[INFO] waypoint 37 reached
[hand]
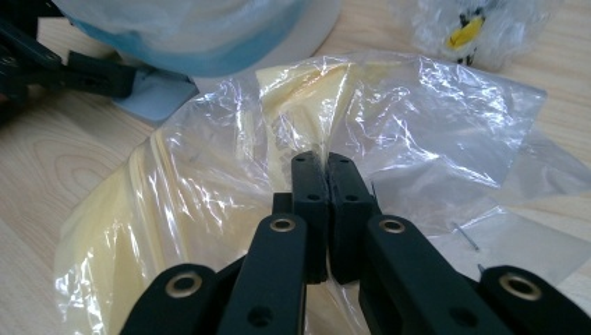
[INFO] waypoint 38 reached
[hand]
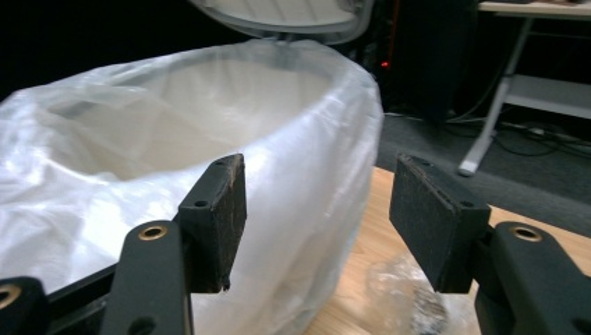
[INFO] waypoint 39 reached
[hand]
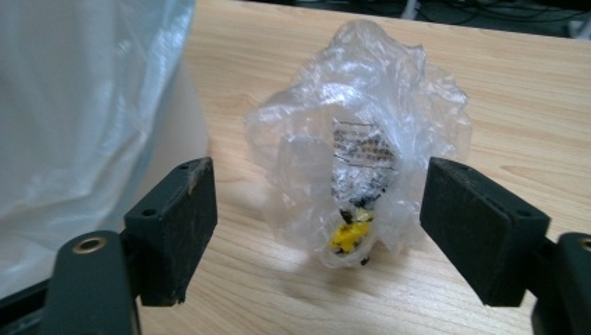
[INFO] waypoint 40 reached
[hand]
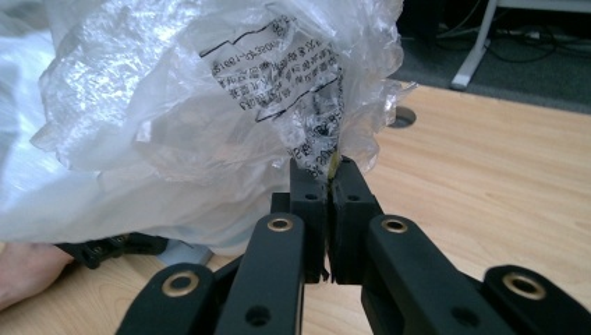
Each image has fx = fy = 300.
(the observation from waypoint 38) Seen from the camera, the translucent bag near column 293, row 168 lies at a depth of 14.4 cm.
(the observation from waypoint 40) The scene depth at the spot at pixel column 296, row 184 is 8.7 cm.
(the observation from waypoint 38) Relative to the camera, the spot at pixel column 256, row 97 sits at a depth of 30.9 cm.
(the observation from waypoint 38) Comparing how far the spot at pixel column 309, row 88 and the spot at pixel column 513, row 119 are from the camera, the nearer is the spot at pixel column 309, row 88.
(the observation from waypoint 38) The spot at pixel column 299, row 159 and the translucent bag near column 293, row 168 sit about 0.6 cm from each other.
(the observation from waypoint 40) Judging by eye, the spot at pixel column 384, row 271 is 6.4 cm from the camera.
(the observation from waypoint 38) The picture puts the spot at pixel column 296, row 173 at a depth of 14.5 cm.
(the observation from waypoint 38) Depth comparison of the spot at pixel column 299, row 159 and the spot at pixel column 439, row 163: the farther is the spot at pixel column 439, row 163.
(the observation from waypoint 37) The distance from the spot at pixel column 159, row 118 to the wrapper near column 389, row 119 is 14.9 cm.
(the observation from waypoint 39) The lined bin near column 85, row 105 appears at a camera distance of 8.4 cm.
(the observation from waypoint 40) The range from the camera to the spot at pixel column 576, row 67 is 139.9 cm.
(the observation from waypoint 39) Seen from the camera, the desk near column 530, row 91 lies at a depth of 23.4 cm.
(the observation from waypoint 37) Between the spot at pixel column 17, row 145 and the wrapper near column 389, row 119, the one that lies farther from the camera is the spot at pixel column 17, row 145.
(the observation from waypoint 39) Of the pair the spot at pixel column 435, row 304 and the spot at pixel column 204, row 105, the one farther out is the spot at pixel column 204, row 105.
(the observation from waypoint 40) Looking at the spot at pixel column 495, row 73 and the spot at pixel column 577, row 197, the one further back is the spot at pixel column 495, row 73.
